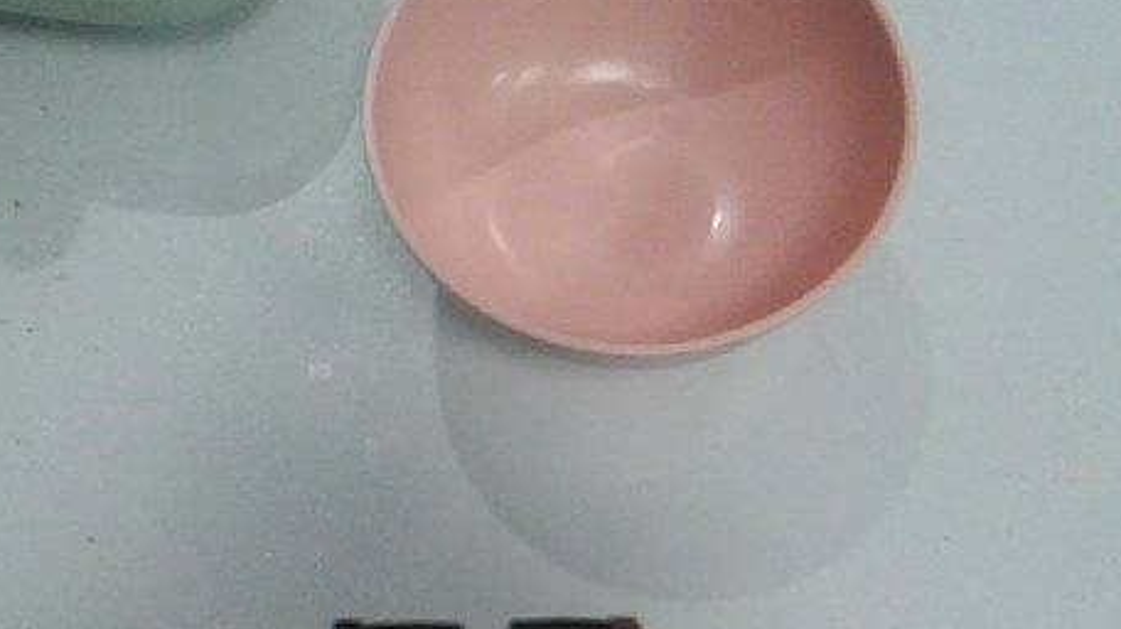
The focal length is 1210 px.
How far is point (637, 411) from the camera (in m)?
0.335
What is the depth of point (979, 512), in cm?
32.1
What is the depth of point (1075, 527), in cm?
31.9
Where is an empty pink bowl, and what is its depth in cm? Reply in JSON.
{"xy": [645, 109], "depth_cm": 35.0}
